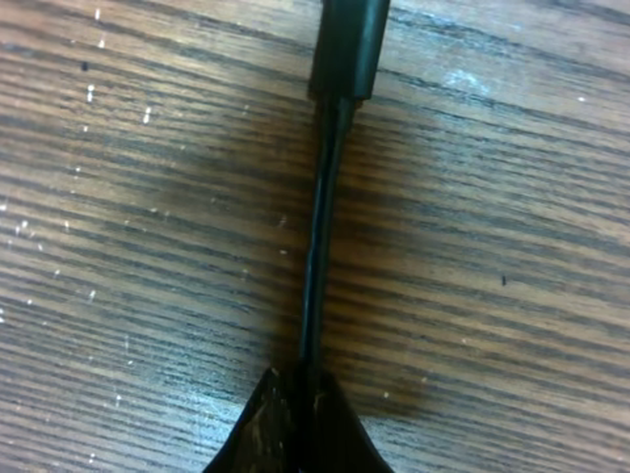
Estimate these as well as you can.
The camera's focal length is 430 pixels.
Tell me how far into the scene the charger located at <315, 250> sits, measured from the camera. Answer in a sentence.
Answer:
The depth at the charger located at <315, 250> is 0.088 m.
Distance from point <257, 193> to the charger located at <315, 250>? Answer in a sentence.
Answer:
Between the charger located at <315, 250> and point <257, 193>, the distance is 0.017 m.
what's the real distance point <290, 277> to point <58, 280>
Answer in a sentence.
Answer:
As the crow flies, point <290, 277> to point <58, 280> is 0.054 m.
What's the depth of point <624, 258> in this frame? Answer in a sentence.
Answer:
The camera is separated from point <624, 258> by 0.087 m.
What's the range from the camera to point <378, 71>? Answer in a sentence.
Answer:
Relative to the camera, point <378, 71> sits at a depth of 0.083 m.
